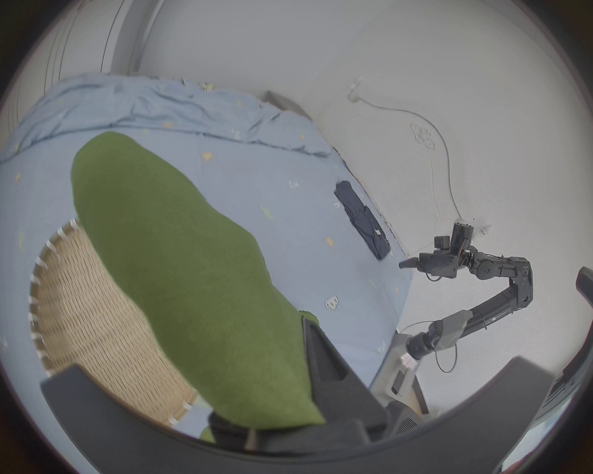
Distance of pixel (239, 172) from camera < 0.3 m?
Answer: no
In this picture, how far from the camera is pixel (385, 301)? Roughly is fine.
Answer: about 0.56 m
Is pixel (367, 262) nearer to the camera than pixel (334, 149), or the other way round?
Answer: pixel (367, 262)
please estimate depth for pixel (413, 189)
Roughly is fine.
Answer: about 0.87 m
